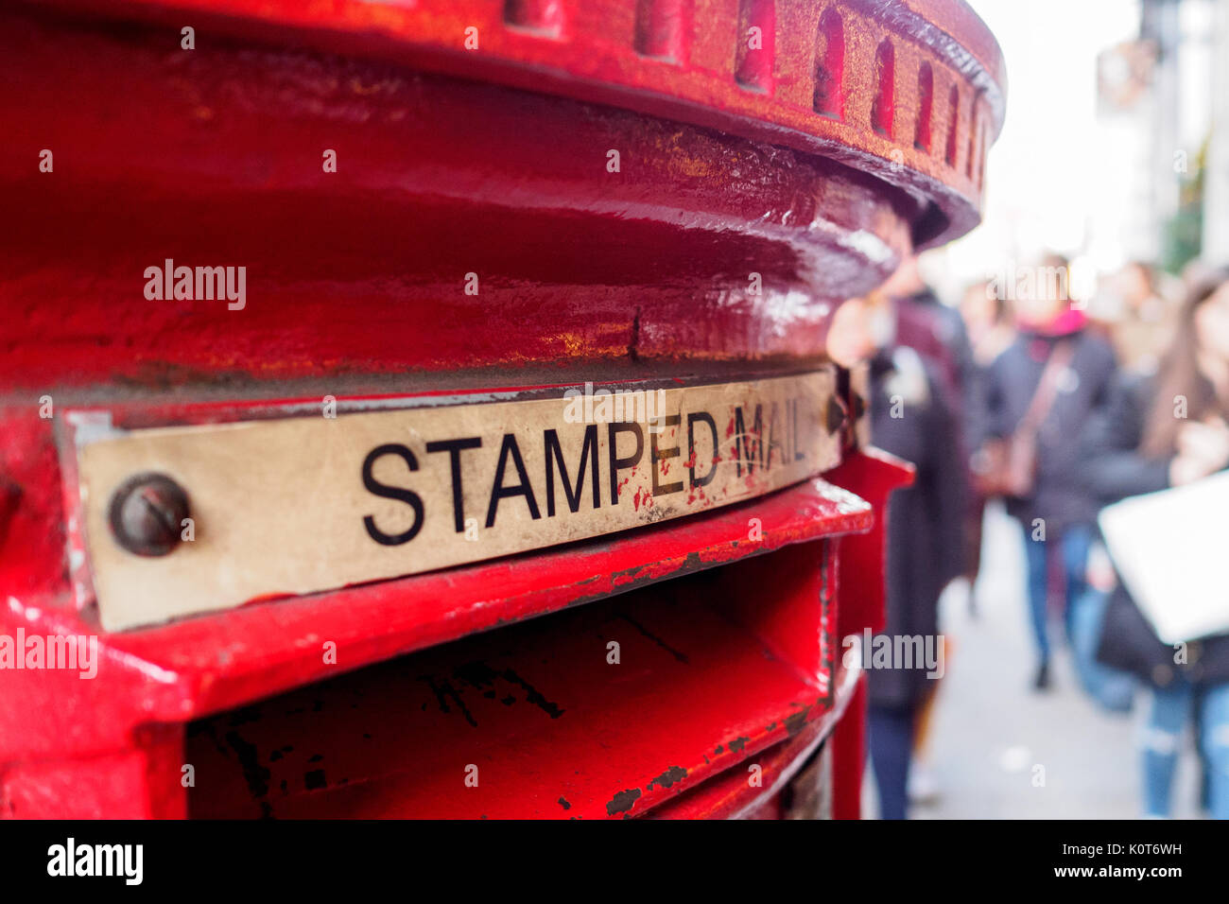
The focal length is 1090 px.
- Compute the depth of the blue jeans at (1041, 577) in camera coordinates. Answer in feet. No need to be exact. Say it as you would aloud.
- fourteen feet
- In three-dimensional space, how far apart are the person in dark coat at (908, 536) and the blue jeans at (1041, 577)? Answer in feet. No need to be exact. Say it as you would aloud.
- five feet
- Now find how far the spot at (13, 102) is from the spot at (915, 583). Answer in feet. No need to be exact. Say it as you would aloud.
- nine feet
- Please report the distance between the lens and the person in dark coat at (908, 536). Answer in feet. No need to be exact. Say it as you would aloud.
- ten feet
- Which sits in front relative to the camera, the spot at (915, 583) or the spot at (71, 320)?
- the spot at (71, 320)
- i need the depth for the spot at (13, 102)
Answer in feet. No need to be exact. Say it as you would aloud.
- three feet
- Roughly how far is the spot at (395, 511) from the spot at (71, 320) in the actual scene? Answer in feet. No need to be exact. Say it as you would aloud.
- one foot
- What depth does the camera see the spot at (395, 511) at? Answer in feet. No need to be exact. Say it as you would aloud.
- three feet
